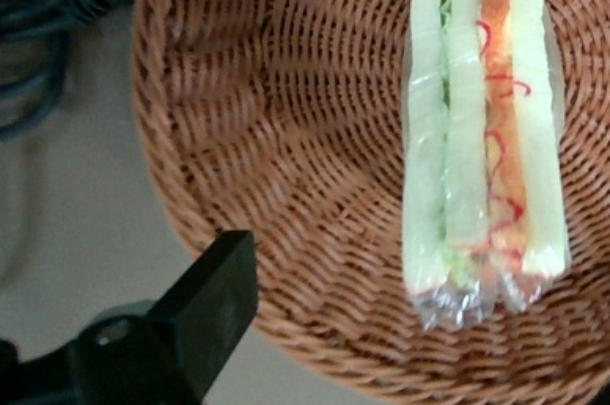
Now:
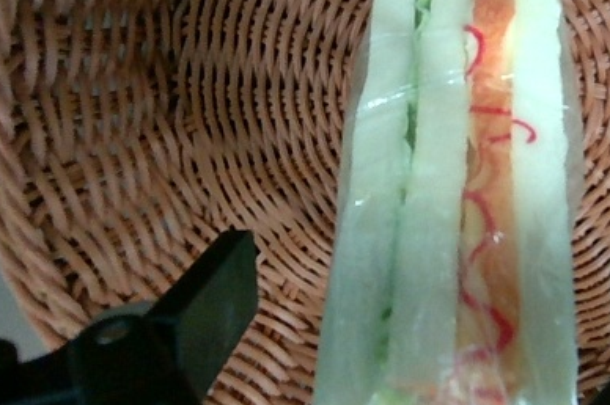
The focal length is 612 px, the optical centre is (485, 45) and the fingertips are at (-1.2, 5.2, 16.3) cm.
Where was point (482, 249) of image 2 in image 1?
[499, 164]
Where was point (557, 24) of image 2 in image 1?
[541, 13]
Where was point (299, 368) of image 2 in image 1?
[382, 291]
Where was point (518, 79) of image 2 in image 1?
[515, 53]
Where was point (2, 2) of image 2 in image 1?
[156, 39]
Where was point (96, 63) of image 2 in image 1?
[215, 77]
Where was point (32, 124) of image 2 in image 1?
[180, 124]
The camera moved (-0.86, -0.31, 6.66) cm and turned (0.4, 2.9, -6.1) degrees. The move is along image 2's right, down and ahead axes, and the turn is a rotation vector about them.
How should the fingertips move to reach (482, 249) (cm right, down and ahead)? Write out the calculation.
Match in image 1: (499, 164)
Lens distortion: small
Corrected for the turn = (499, 164) rotated by (-0.4, -2.9, 6.1) degrees = (455, 168)
Parallax in y = 168 − 249 = -81 px
Pixels from centre = 168 − 45 = 123 px
Depth = (focal length × move down − pixels from centre × move ahead) / parallax = (612 × (-0.31) − 123 × 6.66) / (-81) = (-189.72 − 819.18) / (-81) = -1008.9 / (-81) = 12.5 cm
Right of the camera = (x − centre x) × depth / focal length = (482 − 485) × 12.5 / 612 = -0.1 cm
Down from the camera = (y − centre y) × depth / focal length = (249 − 45) × 12.5 / 612 = 4.2 cm
Offset = (right, down, depth) − fingertips = (-0.1, 4.2, 12.5) − (-1.2, 5.2, 16.3) = (1.1, -1.0, -3.8) cm
Is that point where the fingertips would close? maybe
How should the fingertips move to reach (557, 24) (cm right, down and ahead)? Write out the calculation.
Match in image 1: (541, 13)
Lens distortion: small
Corrected for the turn = (541, 13) rotated by (-0.4, -2.9, 6.1) degrees = (513, 22)
Parallax in x = 513 − 557 = -44 px
Pixels from centre = 513 − 485 = 28 px
Depth = (focal length × move right − pixels from centre × move ahead) / parallax = (612 × (-0.86) − 28 × 6.66) / (-44) = (-526.32 − 186.48) / (-44) = -712.8 / (-44) = 16.2 cm
Right of the camera = (x − centre x) × depth / focal length = (557 − 485) × 16.2 / 612 = 1.9 cm
Down from the camera = (y − centre y) × depth / focal length = (24 − 45) × 16.2 / 612 = -0.6 cm
Offset = (right, down, depth) − fingertips = (1.9, -0.6, 16.2) − (-1.2, 5.2, 16.3) = (3.1, -5.8, -0.1) cm
Is that point where the fingertips would close? no
